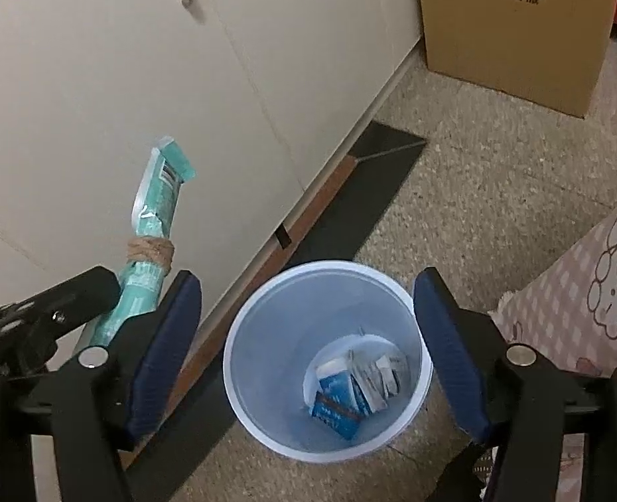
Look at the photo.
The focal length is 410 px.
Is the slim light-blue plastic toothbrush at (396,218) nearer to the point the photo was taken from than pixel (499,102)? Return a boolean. no slim light-blue plastic toothbrush visible
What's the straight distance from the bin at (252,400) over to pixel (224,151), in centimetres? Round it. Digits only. 35
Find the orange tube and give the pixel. not found
